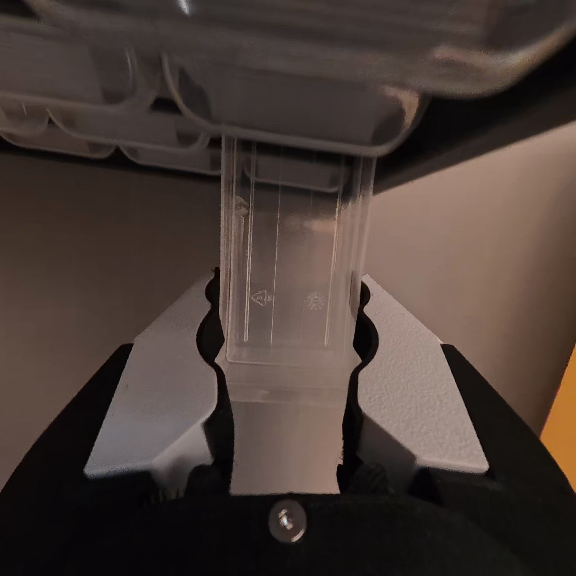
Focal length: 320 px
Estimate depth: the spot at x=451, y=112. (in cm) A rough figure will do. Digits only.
6
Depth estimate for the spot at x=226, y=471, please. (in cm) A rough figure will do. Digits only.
25
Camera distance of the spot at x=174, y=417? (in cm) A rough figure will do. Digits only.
7
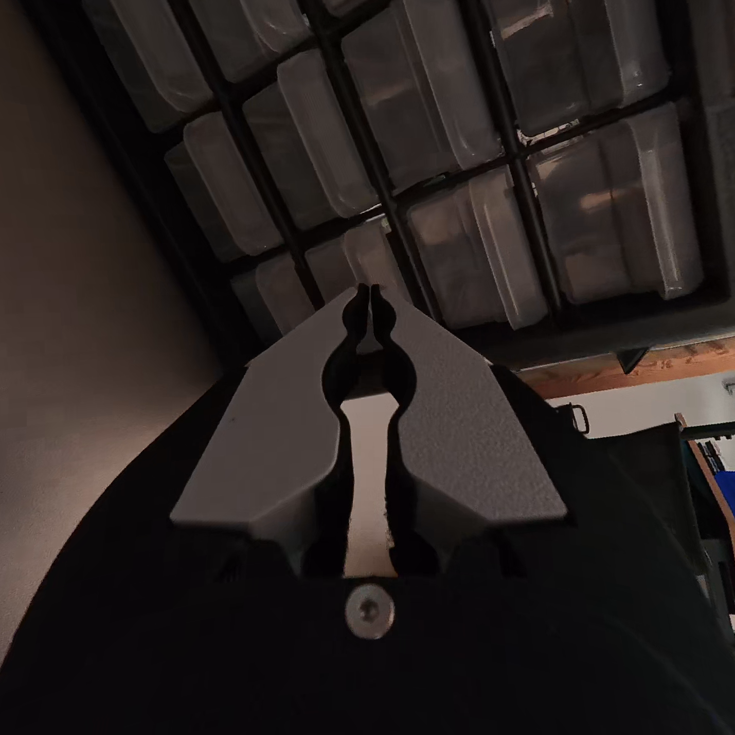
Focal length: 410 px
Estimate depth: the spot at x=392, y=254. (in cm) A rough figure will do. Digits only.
16
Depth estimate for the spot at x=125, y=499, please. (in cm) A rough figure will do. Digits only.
7
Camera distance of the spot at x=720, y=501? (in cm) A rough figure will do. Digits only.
183
